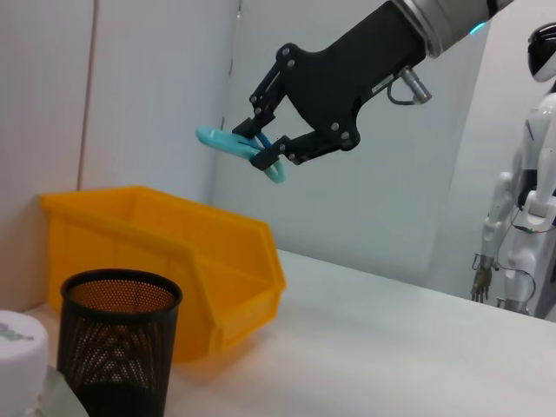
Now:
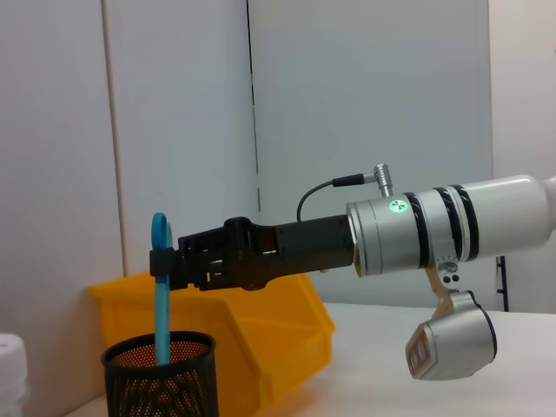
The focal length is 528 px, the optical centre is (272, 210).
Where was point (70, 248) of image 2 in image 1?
[27, 152]
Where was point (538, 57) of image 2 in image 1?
[509, 38]
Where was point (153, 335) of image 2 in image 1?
[114, 270]
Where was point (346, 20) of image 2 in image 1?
out of view
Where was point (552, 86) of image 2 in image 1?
[515, 70]
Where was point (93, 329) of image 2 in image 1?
[37, 240]
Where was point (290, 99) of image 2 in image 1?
[278, 30]
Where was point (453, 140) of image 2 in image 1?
[430, 116]
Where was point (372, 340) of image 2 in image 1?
[310, 295]
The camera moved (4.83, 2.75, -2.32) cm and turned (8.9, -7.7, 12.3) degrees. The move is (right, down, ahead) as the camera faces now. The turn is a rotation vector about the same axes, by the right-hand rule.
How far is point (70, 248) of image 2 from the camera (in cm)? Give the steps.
Match in image 1: (27, 152)
Lens distortion: small
Corrected for the turn = (27, 152) rotated by (-8.9, 7.7, -12.3) degrees = (110, 278)
Shift in x = 110 - 70 = 40 px
Pixels from centre = 110 - 272 = -162 px
Depth = (focal length * move right - pixels from centre * move ahead) / shift = (528 * 4.83 - (-162) * (-2.32)) / 40 = (2550.24 - 375.84) / 40 = 2174.4 / 40 = 54.4 cm
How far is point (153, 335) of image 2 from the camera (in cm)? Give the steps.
Match in image 1: (114, 270)
Lens distortion: small
Corrected for the turn = (114, 270) rotated by (-8.9, 7.7, -12.3) degrees = (209, 377)
Shift in x = 209 - 153 = 56 px
Pixels from centre = 209 - 272 = -63 px
Depth = (focal length * move right - pixels from centre * move ahead) / shift = (528 * 4.83 - (-63) * (-2.32)) / 56 = (2550.24 - 146.16) / 56 = 2404.08 / 56 = 42.9 cm
